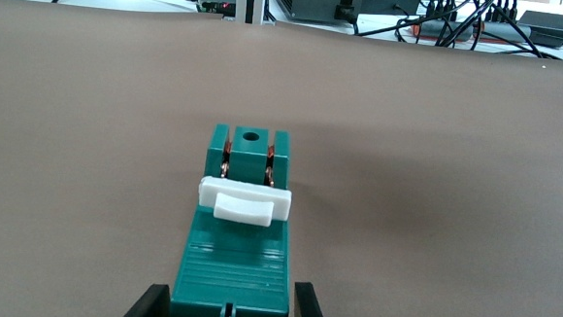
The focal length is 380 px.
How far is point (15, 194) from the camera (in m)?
0.207
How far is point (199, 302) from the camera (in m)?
0.130
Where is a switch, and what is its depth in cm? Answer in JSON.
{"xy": [238, 259], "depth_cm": 14.7}
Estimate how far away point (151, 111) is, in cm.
30.3
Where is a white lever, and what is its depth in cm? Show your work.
Location: (244, 203)
Endpoints: (199, 194), (288, 210)
Span in pixels = sqrt((288 - 199)^2 + (210 - 194)^2) = 90 px
True span ≈ 3.6 cm
Distance from the camera = focal length * true span / span in pixels = 380 * 3.6 / 90 = 15.2 cm
